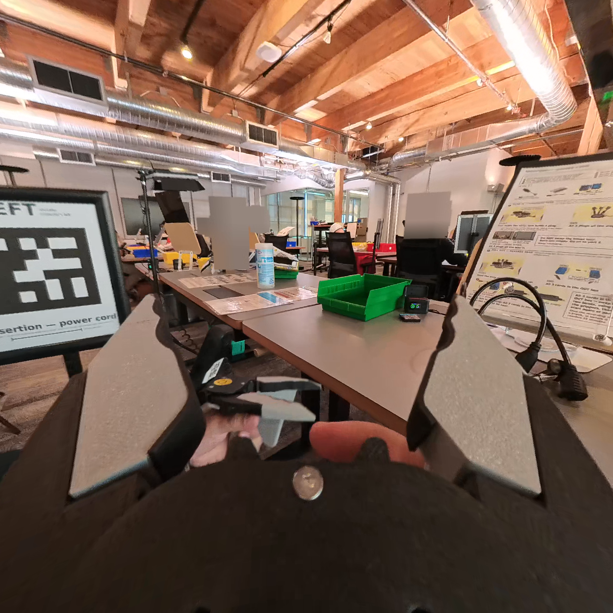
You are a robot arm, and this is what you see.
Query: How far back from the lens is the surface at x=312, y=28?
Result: About 317.2cm.
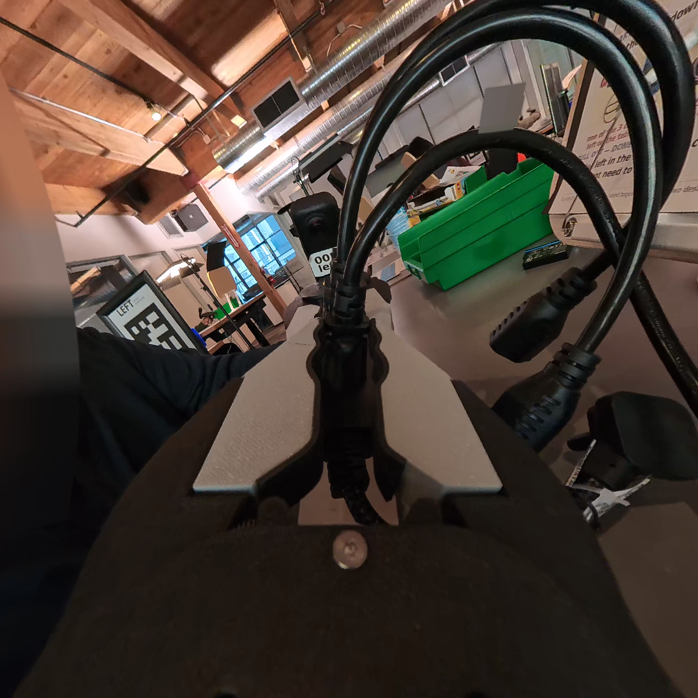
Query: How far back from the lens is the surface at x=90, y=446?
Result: About 32.3cm.
